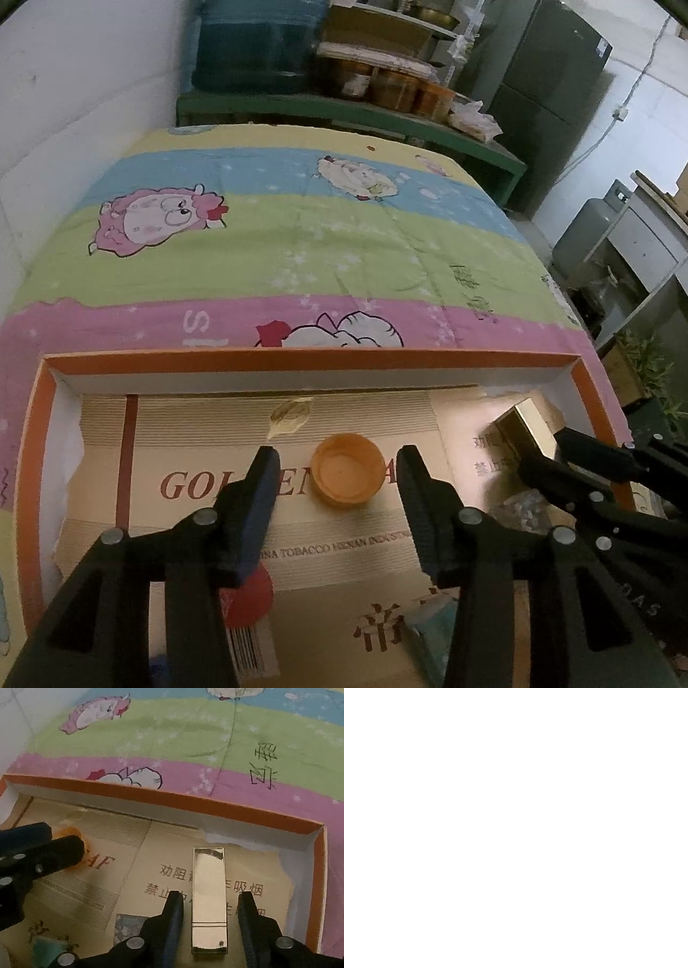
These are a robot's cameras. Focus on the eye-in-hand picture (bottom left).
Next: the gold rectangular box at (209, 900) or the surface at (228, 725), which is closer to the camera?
gold rectangular box at (209, 900)
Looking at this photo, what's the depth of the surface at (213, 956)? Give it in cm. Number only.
11.3
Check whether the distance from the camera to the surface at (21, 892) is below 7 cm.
No.
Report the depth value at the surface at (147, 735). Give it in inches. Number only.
9.4
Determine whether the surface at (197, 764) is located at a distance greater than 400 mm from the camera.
No.
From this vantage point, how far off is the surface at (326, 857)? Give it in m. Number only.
0.100
